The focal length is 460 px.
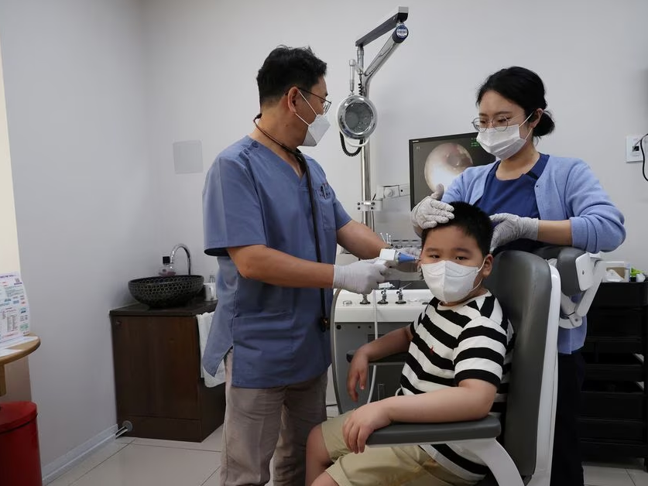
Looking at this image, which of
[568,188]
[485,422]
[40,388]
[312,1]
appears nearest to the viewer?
[485,422]

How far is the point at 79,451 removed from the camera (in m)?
2.29

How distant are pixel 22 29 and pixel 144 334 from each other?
152 centimetres

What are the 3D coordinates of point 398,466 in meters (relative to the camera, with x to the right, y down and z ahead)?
(0.16, 0.47, 0.96)

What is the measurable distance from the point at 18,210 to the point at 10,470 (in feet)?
3.38

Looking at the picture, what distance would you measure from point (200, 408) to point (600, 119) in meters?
2.48

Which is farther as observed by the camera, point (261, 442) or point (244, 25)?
point (244, 25)

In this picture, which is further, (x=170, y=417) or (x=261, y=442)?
(x=170, y=417)

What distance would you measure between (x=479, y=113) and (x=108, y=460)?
2300mm

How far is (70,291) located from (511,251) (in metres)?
2.07

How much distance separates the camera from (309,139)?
1.39 meters

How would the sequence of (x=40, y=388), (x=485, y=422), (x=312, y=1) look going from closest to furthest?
(x=485, y=422) → (x=40, y=388) → (x=312, y=1)

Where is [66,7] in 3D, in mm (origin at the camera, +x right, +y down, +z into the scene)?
(-1261, -1154, 2297)

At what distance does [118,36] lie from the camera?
2664mm

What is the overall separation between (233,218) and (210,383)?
1039mm

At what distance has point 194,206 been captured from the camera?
2872mm

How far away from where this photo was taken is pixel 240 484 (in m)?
1.19

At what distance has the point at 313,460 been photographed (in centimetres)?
112

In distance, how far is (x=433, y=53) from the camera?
244 centimetres

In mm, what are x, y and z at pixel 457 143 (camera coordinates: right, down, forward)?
(634, -470, 2167)

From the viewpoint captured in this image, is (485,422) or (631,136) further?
(631,136)

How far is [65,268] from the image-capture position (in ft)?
7.38

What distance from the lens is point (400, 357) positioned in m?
1.23
